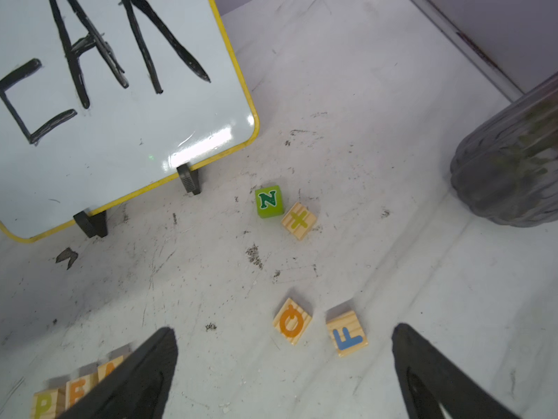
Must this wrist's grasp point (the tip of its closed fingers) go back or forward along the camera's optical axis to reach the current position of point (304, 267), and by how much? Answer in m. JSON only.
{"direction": "forward", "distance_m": 0.165}

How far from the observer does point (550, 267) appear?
0.736ft

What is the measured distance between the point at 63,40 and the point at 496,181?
448mm

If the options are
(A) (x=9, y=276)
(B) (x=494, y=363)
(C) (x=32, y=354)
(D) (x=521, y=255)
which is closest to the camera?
(B) (x=494, y=363)

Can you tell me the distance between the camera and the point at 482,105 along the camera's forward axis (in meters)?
0.28

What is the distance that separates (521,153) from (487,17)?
0.24 m

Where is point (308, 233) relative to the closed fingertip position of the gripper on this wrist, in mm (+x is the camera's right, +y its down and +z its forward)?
(33, -23, 175)

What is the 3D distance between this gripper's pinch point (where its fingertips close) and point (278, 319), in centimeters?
15.1

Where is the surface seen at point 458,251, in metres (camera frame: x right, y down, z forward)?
(0.185, 0.040, 0.241)

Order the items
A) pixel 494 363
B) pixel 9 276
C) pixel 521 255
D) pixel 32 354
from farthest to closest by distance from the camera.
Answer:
pixel 9 276
pixel 32 354
pixel 521 255
pixel 494 363

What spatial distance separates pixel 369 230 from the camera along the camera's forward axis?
261mm

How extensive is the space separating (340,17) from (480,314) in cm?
40.5

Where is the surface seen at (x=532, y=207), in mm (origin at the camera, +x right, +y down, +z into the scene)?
(228, -1, 208)

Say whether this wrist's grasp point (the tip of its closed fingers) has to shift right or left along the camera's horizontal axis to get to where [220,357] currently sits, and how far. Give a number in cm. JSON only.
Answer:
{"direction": "left", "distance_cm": 6.3}

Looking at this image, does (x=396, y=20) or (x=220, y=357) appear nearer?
(x=220, y=357)

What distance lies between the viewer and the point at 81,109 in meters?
0.26

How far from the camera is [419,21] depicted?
1.089ft

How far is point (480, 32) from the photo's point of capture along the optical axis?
314 millimetres

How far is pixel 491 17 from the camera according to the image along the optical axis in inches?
12.00

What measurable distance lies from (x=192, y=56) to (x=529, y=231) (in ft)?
1.27

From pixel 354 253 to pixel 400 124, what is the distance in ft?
0.54

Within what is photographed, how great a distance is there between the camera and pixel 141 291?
0.29 m

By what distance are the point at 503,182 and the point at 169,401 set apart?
382 mm

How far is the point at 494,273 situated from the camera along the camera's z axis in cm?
23.0

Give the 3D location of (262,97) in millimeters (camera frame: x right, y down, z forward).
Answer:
(-24, -151, 337)

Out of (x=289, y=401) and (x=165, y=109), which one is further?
(x=165, y=109)
